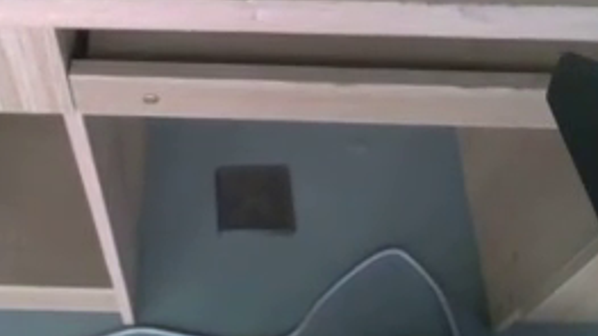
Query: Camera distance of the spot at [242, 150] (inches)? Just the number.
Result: 46
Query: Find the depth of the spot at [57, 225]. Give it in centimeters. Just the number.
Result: 95
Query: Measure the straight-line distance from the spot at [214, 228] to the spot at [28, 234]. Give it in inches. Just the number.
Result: 11
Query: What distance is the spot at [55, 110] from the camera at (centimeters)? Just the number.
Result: 53
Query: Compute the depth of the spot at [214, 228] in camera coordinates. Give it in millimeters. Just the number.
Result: 1110
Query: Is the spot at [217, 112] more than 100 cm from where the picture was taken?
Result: no
